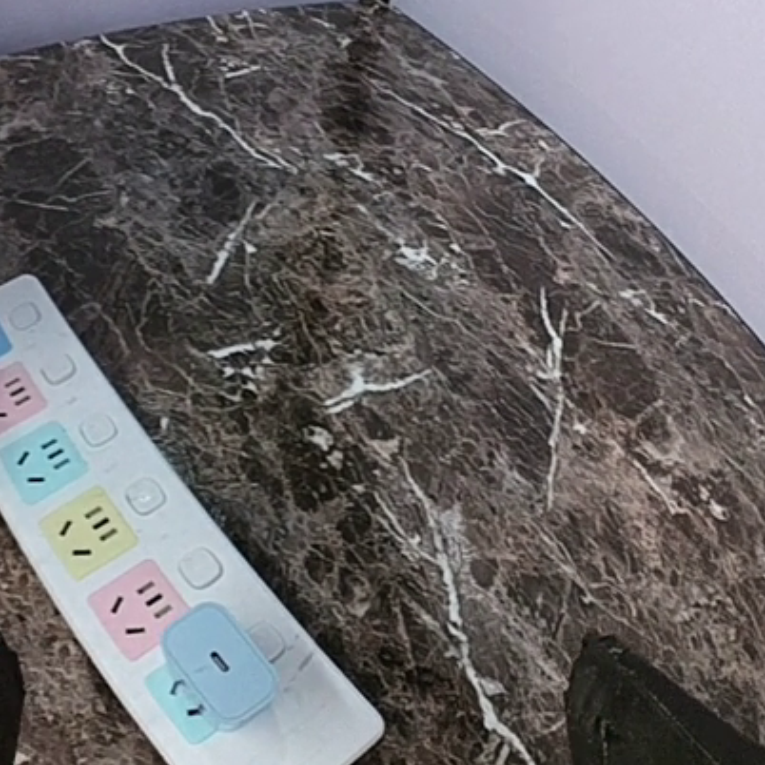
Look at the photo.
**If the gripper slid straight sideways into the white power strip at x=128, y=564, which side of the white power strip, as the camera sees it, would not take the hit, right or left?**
left

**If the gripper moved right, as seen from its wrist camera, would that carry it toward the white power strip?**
no

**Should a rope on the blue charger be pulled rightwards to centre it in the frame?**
yes

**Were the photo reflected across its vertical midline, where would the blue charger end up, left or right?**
right

